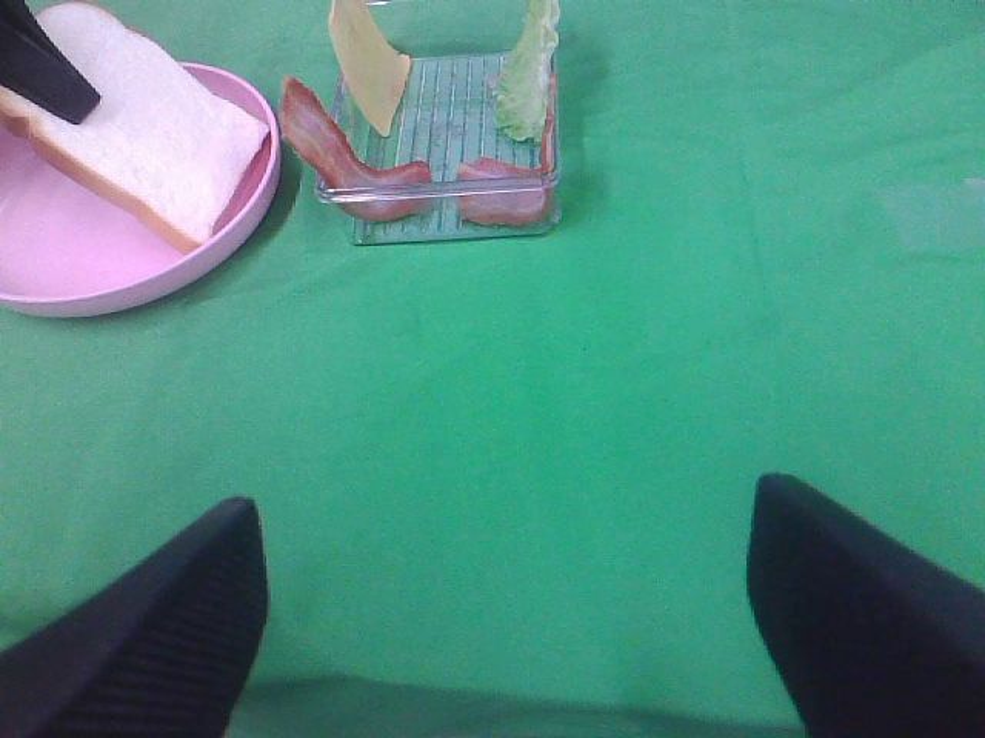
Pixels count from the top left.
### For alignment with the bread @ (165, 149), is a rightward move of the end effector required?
Nope

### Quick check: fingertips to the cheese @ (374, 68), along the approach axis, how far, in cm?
42.6

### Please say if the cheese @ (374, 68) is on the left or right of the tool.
left

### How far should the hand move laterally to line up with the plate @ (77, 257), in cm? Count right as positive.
-23.6

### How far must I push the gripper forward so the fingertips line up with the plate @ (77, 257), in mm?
348

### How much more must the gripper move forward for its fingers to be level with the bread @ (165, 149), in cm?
36.0

